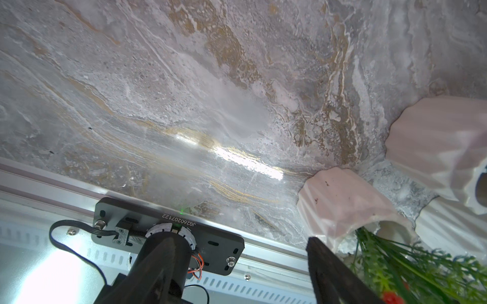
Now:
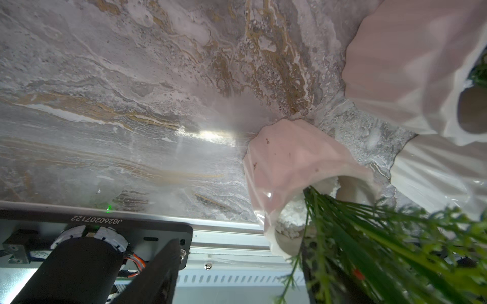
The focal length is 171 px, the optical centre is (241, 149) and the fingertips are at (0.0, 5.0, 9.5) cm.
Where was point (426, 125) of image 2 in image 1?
[452, 195]
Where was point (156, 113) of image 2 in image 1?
[247, 150]
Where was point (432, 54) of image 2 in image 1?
[458, 152]
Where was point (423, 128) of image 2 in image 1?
[449, 196]
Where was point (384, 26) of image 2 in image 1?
[423, 120]
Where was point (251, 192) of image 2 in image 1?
[311, 220]
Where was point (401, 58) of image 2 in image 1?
[435, 147]
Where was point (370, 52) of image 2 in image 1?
[411, 135]
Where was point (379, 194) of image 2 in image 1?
[413, 239]
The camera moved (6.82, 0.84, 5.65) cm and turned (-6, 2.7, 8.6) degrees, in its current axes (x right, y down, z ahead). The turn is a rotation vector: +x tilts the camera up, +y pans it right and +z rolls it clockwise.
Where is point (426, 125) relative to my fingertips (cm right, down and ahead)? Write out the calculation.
Same point in image 1: (452, 195)
Lens distortion: small, but non-square pixels can throw off triangulation
Estimated depth ≈ 11.1 cm
Right of the camera ≈ 12.0 cm
Down from the camera ≈ -1.4 cm
Offset = (right, down, depth) - fingertips = (12.0, -1.4, 11.1) - (0.0, 5.0, 9.5) = (12.0, -6.4, 1.6) cm
If I closed now, would that point be between the fingertips? no
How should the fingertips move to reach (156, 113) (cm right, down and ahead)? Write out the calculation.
Same point in image 1: (247, 150)
Lens distortion: small
With the camera's turn undone = (247, 150) rotated by (6, -2.7, -8.6) degrees = (238, 132)
Disparity in x = 238 - 156 = 82 px
Pixels from centre = 238 - 241 = -3 px
Depth = (focal length × move right - pixels from centre × move ahead) / disparity = (171 × 6.82 - (-3) × 5.65) / 82 = (1166.22 - (-16.95)) / 82 = 1183.17 / 82 = 14.4 cm
Right of the camera ≈ -7.2 cm
Down from the camera ≈ -2.9 cm
Offset = (right, down, depth) - fingertips = (-7.2, -2.9, 14.4) - (0.0, 5.0, 9.5) = (-7.2, -7.9, 4.9) cm
If I closed now, would that point be between the fingertips? no
